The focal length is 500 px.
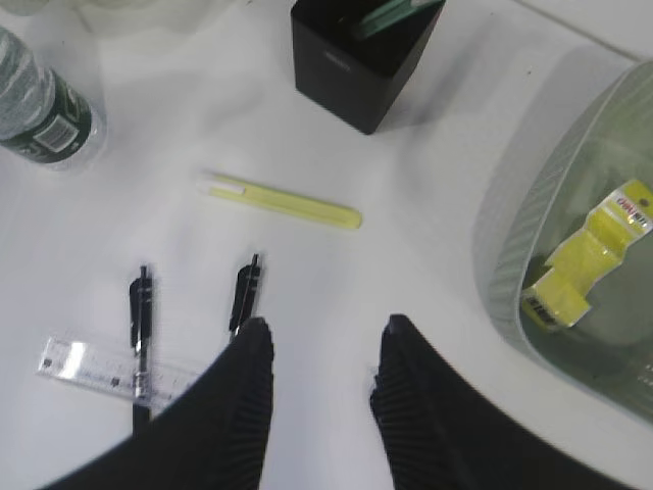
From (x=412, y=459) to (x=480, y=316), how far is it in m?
0.307

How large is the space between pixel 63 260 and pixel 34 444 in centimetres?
13.2

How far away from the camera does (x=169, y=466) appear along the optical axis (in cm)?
6.4

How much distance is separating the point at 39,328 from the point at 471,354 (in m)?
0.320

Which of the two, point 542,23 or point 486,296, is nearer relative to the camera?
point 486,296

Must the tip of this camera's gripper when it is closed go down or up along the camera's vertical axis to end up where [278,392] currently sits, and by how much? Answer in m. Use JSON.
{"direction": "down", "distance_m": 0.096}

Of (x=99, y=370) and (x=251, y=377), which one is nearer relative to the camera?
(x=251, y=377)

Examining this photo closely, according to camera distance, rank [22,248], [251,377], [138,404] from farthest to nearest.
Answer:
[22,248]
[138,404]
[251,377]

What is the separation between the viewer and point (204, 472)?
62 millimetres

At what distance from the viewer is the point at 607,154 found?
15.39 inches

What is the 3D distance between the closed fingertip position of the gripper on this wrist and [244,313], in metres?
0.256

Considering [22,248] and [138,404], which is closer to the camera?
[138,404]

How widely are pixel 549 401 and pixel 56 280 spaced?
0.374m

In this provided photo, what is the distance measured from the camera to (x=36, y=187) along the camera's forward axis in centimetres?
39.0

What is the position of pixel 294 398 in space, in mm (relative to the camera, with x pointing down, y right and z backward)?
(126, -25, -365)

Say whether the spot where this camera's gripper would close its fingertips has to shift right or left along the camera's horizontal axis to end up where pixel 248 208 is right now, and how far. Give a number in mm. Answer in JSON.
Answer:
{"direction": "left", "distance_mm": 61}

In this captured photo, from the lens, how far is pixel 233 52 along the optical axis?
0.407 m

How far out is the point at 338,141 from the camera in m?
0.396

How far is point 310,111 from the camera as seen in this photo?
0.400m

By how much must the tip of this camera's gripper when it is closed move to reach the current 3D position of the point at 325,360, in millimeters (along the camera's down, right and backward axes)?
(74, -1, -249)

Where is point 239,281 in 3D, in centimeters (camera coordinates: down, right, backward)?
(4.1, -6.6, -37.0)

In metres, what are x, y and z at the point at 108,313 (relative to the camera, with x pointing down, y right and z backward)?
(0.065, -0.163, -0.374)

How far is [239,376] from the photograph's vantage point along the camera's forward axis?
0.088m

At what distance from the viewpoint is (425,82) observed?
404 mm

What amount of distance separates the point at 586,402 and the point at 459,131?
222 mm

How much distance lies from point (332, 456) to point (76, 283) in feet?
0.747

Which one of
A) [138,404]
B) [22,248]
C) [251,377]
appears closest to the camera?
[251,377]
